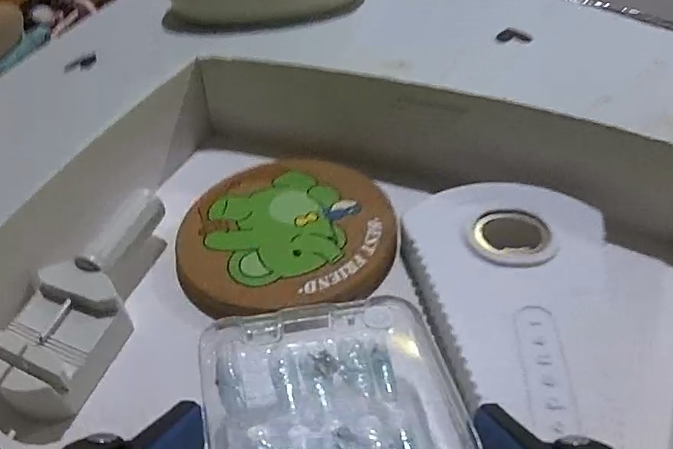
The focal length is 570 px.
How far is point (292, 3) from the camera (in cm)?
42.3
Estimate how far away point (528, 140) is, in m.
0.245
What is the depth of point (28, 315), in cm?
21.3
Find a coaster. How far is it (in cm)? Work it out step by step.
Position in the image: (294, 232)
Opposite edges: (176, 249), (396, 219)
Apparent size = √((396 − 176)² + (249 − 219)²) = 222 px
Real size ≈ 9.7 cm
Depth = focal length × real size / apparent size = 570 × 9.7 / 222 = 24.9 cm
